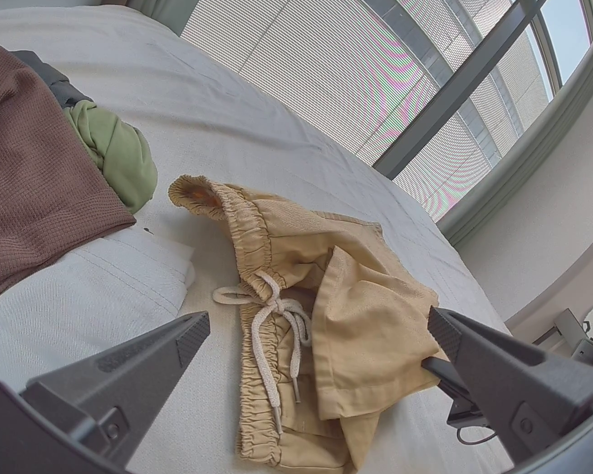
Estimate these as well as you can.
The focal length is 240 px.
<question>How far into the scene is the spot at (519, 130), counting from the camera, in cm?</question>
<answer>Roughly 114.1 cm</answer>
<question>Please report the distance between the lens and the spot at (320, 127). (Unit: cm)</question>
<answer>Roughly 117.0 cm</answer>
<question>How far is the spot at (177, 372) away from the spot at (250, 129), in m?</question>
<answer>Roughly 0.490 m</answer>
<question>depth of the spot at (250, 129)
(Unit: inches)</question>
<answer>Roughly 18.6 in</answer>
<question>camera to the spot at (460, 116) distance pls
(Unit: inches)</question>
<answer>Roughly 42.6 in</answer>
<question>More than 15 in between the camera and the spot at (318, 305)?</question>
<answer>No</answer>
